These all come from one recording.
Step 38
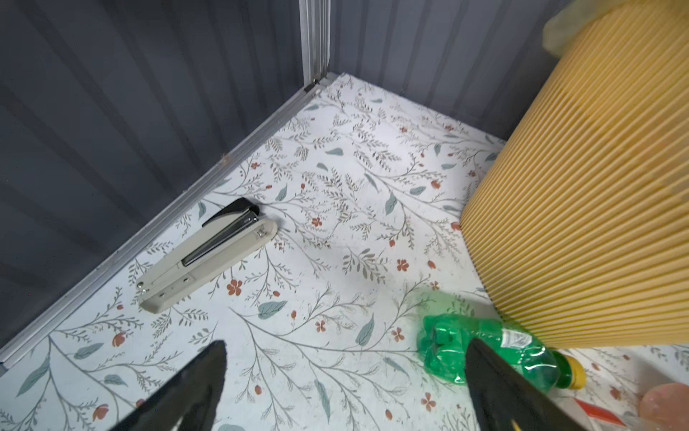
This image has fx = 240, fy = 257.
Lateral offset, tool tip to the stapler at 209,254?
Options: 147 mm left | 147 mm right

147 mm left

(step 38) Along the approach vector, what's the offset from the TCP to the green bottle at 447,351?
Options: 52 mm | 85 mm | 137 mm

85 mm

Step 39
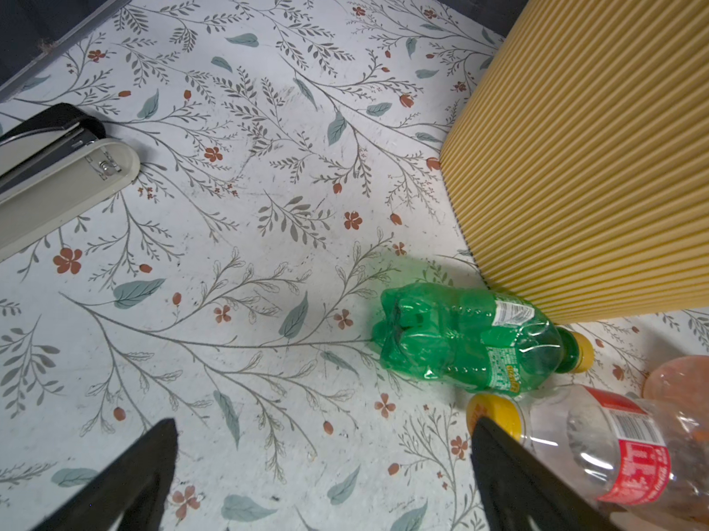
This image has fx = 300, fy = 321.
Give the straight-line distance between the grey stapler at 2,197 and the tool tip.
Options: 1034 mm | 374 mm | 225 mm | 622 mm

225 mm

